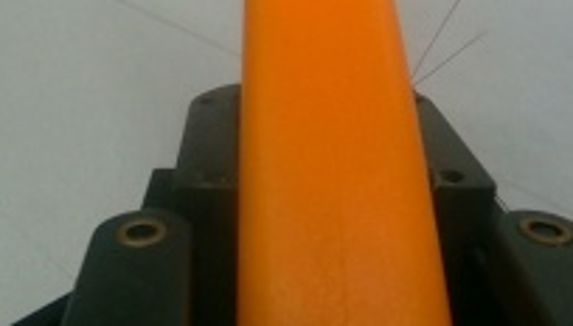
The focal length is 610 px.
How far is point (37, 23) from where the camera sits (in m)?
0.25

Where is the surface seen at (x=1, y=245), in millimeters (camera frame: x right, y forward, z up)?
(-93, 198, -27)

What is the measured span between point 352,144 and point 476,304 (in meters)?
0.03

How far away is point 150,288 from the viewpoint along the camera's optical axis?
64mm

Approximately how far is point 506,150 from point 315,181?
0.387 feet

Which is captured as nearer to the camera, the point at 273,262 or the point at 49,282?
the point at 273,262

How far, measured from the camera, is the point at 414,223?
7.4cm

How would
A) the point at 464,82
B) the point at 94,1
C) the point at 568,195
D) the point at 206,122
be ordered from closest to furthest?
the point at 206,122 < the point at 568,195 < the point at 464,82 < the point at 94,1

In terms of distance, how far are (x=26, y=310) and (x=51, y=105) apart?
77mm

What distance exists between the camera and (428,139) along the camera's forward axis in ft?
0.29

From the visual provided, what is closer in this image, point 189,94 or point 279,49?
point 279,49

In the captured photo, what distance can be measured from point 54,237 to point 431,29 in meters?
0.14

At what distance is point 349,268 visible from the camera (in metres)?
0.07

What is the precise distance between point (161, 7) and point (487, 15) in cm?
12.2

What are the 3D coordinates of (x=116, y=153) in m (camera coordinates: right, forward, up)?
(-0.058, 0.206, 0.004)

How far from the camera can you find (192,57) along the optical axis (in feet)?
0.72

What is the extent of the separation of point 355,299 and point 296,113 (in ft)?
0.08

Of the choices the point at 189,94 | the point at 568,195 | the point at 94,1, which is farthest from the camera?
the point at 94,1

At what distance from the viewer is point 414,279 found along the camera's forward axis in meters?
0.07

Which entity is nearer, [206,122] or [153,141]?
[206,122]

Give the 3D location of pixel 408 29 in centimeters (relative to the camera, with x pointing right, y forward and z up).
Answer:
(4.1, 20.5, 4.5)

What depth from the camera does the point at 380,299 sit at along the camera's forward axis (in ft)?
0.23

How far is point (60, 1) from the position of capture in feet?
0.83
